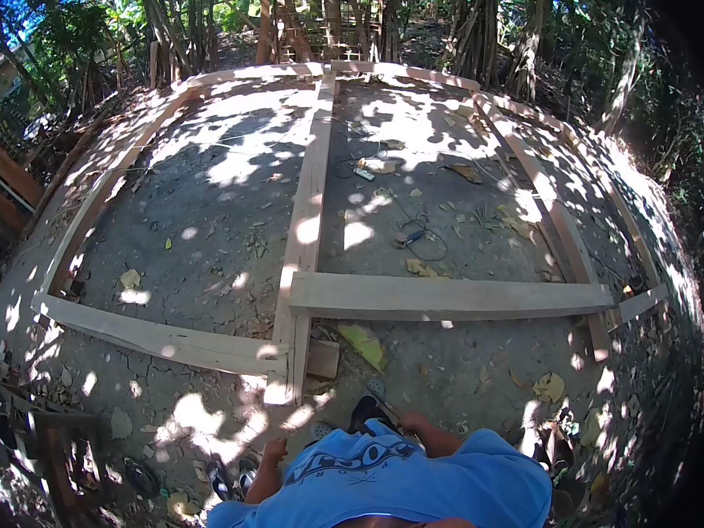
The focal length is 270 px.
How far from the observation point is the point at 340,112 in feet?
9.142

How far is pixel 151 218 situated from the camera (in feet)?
5.969

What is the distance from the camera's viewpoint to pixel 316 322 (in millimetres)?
1525

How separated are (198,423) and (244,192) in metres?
1.767

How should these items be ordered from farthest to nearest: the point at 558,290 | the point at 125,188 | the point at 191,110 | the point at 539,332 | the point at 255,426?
the point at 191,110
the point at 125,188
the point at 539,332
the point at 558,290
the point at 255,426

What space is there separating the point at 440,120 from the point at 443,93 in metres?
1.004

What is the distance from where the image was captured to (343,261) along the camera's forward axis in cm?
178.0

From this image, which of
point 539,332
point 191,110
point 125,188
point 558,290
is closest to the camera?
point 558,290

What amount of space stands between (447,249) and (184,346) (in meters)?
1.810

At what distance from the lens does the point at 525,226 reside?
2101 mm

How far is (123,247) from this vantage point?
1.641 metres

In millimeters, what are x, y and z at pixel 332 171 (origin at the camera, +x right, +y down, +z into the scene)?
(-158, -787, 2208)

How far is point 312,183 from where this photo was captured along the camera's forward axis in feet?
5.690

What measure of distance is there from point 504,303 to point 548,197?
145.1 centimetres

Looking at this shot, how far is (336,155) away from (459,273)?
1.464m

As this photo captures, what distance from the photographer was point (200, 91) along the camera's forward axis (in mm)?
2954

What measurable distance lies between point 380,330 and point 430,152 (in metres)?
1.992

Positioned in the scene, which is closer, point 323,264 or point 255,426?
point 255,426

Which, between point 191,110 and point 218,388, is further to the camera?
point 191,110

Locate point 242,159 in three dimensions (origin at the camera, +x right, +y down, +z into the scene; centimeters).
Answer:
(-99.5, -97.3, 220.5)

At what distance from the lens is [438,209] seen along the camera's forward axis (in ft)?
6.950

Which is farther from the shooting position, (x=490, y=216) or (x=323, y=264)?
(x=490, y=216)

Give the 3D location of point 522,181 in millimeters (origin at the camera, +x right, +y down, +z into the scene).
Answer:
(1954, -909, 2508)
